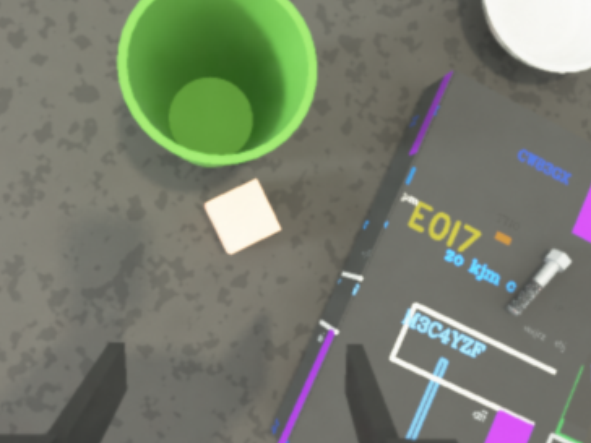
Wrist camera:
pixel (570, 219) depth from viewpoint ... 27.1 cm.
sensor-to-pixel (539, 442) distance ... 26.5 cm.
the bolt at (539, 279) depth value ... 25.9 cm.
the cup at (216, 65) z distance from camera ... 25.1 cm.
the cube at (242, 216) → the cup at (216, 65) length ... 7.4 cm.
